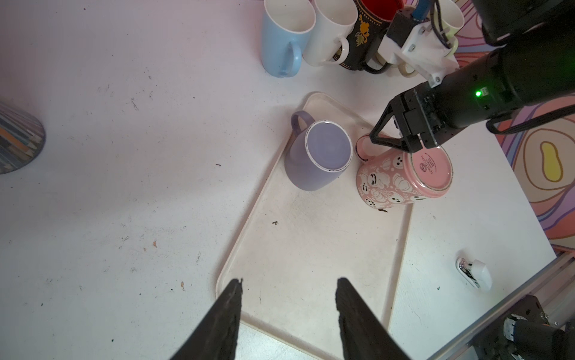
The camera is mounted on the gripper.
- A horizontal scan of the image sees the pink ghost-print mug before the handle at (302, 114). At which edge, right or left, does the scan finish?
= left
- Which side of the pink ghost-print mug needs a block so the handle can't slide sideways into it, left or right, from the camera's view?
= left
